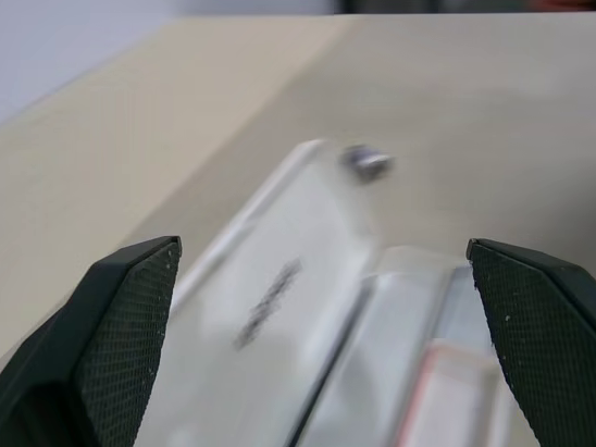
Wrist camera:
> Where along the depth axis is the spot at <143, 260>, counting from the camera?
82 mm
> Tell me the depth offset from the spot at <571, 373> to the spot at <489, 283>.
27 mm
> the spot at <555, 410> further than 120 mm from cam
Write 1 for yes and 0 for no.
0
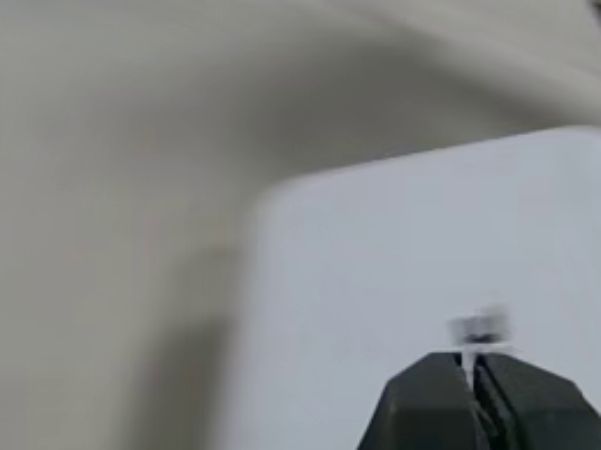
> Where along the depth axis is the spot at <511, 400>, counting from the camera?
76 mm
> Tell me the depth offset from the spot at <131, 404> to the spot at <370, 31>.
217 mm
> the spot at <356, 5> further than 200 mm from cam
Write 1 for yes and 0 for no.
1
